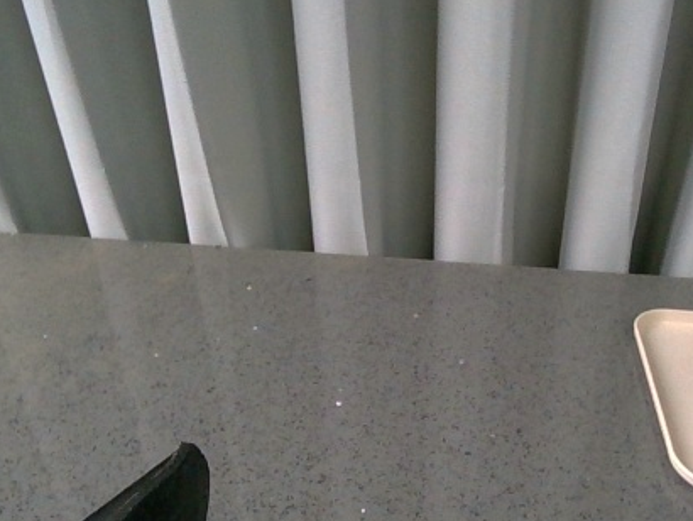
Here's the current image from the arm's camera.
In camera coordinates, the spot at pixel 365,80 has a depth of 0.622 m.
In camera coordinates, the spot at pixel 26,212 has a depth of 0.808 m.
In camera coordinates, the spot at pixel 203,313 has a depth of 0.623 m.
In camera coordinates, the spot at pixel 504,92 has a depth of 0.593 m.
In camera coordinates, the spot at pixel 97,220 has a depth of 0.771 m.
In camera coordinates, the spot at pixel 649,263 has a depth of 0.691 m.
